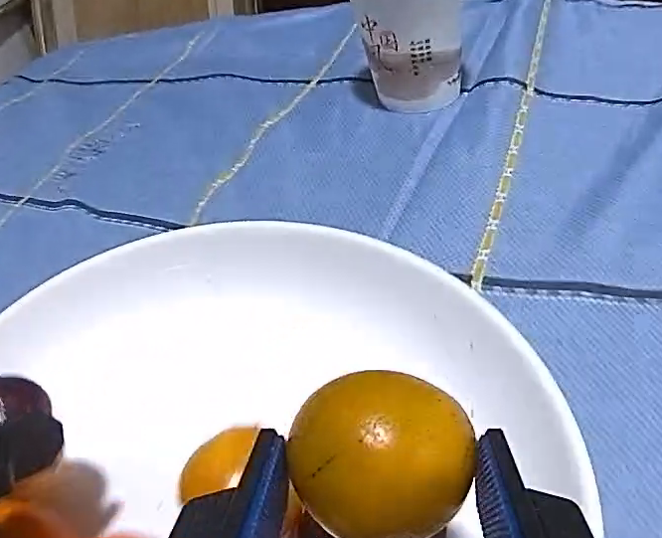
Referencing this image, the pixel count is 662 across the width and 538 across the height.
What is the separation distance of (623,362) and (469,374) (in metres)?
0.066

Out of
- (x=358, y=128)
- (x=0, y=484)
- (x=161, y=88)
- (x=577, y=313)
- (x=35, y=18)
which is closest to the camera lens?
(x=0, y=484)

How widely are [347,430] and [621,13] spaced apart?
1.456 ft

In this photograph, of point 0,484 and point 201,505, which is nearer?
point 201,505

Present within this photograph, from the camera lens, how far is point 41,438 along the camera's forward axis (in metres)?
0.154

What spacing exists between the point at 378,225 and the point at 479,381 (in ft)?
0.407

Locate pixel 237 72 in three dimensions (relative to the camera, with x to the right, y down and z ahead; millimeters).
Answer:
(-75, -155, 462)

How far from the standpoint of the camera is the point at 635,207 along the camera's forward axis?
0.262 meters

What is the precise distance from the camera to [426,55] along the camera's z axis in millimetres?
335

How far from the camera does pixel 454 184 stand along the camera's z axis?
1.000ft

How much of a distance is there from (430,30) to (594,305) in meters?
0.184

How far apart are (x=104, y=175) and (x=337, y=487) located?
332mm

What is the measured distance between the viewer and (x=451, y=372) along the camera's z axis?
0.645 ft

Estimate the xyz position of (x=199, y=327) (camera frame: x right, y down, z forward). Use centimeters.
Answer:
(-5.4, 2.3, 24.4)

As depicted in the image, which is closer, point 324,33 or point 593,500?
point 593,500

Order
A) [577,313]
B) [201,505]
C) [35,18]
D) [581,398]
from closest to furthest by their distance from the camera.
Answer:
[201,505] → [581,398] → [577,313] → [35,18]

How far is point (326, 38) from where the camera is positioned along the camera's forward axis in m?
0.468

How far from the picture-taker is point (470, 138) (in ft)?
1.085

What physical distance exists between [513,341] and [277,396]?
3.47 inches

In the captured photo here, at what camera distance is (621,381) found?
0.202 metres

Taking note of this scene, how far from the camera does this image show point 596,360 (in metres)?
0.211

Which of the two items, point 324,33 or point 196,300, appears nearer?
point 196,300

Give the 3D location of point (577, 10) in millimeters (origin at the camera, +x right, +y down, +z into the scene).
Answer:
(189, -206, 424)
